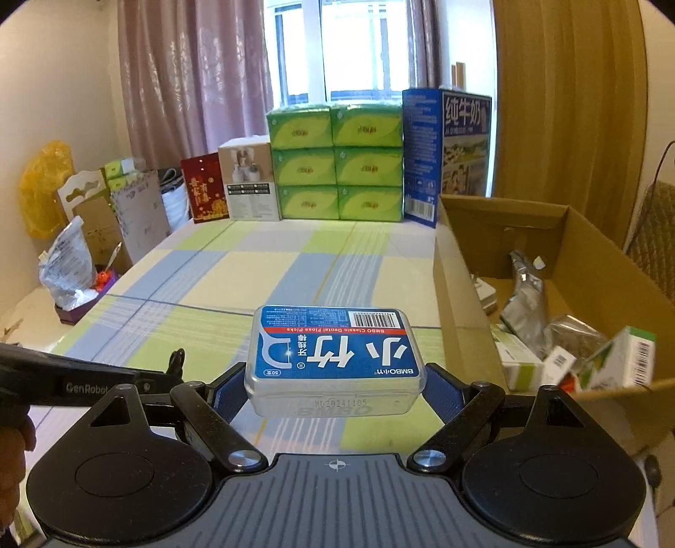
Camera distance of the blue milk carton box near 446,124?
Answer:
19.4 inches.
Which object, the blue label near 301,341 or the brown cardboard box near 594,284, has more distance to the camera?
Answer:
The brown cardboard box.
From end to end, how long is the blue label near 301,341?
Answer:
2.7 inches.
